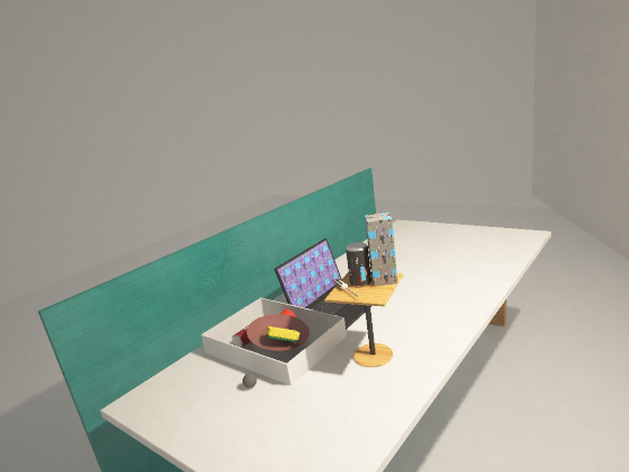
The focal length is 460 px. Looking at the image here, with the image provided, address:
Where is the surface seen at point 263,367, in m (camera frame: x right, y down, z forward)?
(-0.158, 0.411, 1.415)

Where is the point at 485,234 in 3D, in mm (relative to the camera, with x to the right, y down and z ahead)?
(862, -7, 2303)

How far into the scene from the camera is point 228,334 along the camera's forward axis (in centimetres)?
167.8

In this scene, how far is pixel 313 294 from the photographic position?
183.1 centimetres

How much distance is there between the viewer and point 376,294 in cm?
130.3

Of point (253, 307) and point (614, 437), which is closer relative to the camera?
point (253, 307)

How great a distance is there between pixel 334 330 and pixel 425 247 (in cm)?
91.0

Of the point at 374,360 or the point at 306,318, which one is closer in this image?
the point at 374,360

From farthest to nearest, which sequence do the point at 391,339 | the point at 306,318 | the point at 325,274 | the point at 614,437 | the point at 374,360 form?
1. the point at 614,437
2. the point at 325,274
3. the point at 306,318
4. the point at 391,339
5. the point at 374,360

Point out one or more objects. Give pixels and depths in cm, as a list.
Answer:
- box (381, 248): 131.2 cm
- can (358, 264): 133.4 cm
- plate (277, 321): 161.8 cm
- laptop (315, 282): 185.3 cm

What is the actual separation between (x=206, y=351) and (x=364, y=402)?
0.632 meters

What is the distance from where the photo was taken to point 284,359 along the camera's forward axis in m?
1.491

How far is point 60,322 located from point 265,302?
69.8cm

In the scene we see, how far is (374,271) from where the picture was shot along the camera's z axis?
52.55 inches

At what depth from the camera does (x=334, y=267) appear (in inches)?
77.17

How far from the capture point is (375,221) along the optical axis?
1287mm

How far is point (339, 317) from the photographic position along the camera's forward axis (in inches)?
61.45

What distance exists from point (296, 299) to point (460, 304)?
61.2 cm
